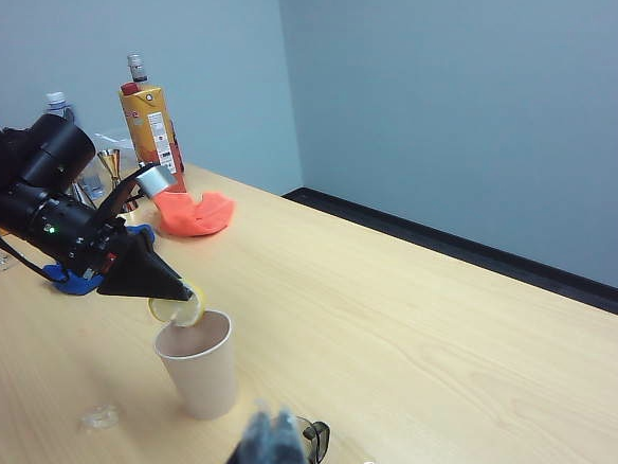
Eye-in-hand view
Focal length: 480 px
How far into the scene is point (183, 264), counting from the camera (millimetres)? 796 mm
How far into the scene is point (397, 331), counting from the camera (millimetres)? 589 mm
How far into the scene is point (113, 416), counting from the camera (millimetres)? 521 mm
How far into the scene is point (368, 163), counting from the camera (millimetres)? 2435 mm
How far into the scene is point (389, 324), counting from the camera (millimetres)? 601 mm
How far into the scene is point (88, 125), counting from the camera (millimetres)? 1979 mm
